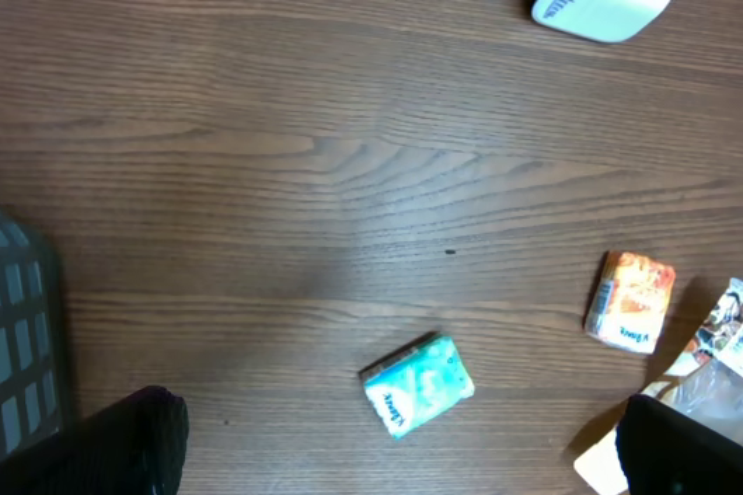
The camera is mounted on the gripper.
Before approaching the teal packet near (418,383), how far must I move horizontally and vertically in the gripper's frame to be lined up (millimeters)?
right 15, then down 165

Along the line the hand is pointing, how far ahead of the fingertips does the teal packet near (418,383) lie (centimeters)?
19.3

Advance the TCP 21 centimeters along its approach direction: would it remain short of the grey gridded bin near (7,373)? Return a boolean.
false

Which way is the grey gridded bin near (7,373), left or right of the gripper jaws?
left

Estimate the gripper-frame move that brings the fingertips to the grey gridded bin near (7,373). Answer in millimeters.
left 201, then down 85, then forward 110

